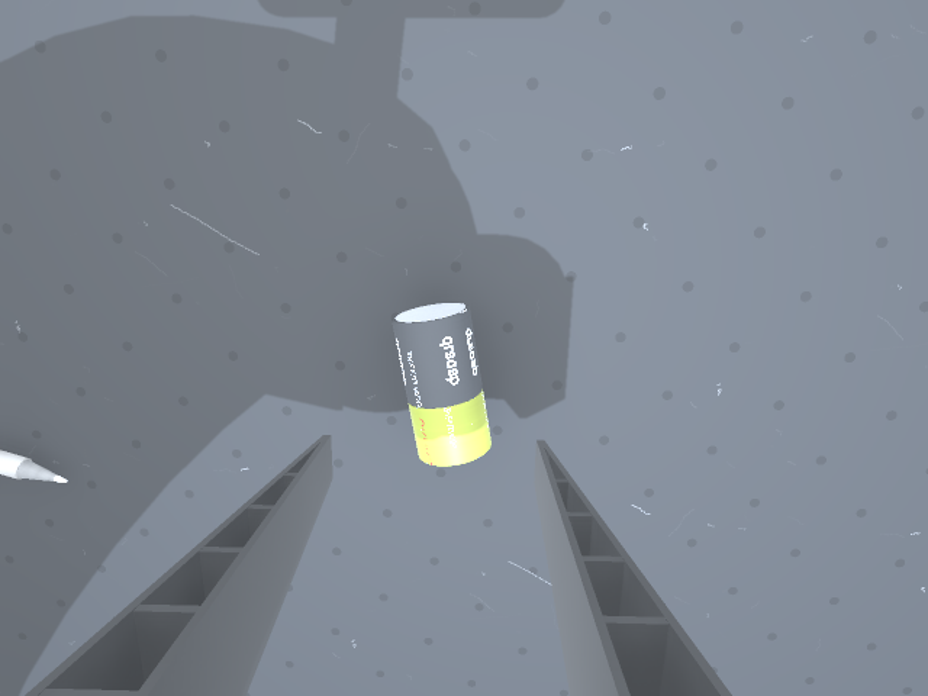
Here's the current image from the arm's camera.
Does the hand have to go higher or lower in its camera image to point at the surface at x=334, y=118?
Up.
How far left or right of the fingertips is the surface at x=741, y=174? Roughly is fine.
Right 98 mm.
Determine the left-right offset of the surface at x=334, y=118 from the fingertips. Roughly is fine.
Left 33 mm.
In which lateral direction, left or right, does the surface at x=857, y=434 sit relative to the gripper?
Right.
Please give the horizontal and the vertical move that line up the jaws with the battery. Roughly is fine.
Right 2 mm, up 20 mm.
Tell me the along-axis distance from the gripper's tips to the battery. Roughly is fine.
Approximately 13 mm.
